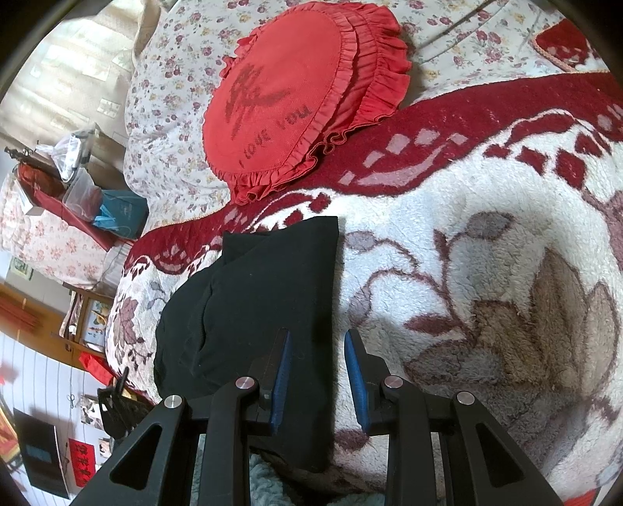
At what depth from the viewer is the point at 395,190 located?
6.63 inches

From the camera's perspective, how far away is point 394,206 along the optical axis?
16.4 cm

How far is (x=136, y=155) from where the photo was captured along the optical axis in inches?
24.21

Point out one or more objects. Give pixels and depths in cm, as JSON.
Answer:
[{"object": "red cushion", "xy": [296, 93], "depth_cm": 24.5}]

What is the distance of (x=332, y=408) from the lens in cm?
14.4

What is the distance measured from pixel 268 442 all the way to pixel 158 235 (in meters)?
0.612

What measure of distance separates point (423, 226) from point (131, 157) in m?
0.994

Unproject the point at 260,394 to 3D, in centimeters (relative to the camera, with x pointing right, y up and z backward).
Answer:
(-1.8, -4.0, -7.2)

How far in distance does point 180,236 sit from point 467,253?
592 millimetres

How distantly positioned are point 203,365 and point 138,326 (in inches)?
15.57

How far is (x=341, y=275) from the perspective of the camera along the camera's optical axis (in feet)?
0.578

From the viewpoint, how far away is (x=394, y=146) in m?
0.187

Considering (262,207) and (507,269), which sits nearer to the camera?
(507,269)

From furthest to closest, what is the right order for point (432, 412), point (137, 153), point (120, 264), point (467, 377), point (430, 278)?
1. point (120, 264)
2. point (137, 153)
3. point (430, 278)
4. point (467, 377)
5. point (432, 412)

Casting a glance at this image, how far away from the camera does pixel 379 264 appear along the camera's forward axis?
156mm

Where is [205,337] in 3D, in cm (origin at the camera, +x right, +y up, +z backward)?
(-10.9, -6.2, -21.9)

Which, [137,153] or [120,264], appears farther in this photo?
[120,264]

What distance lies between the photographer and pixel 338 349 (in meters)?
0.156
